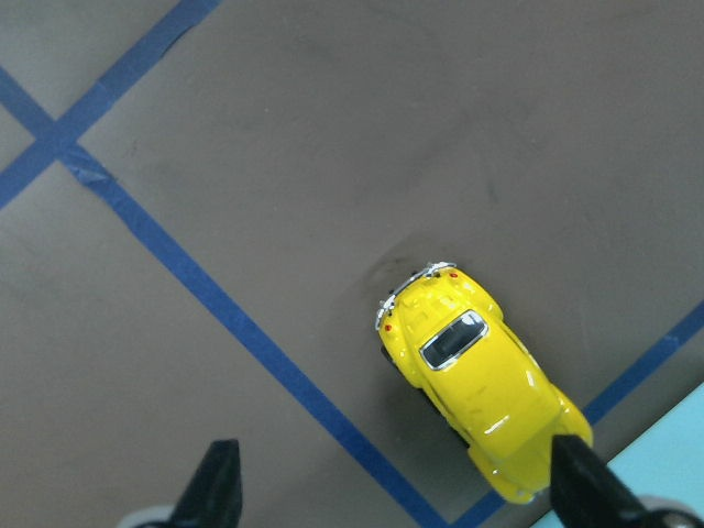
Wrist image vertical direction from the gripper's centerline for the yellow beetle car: Up
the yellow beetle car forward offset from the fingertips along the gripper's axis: 3.4 cm
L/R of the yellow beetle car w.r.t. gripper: Right
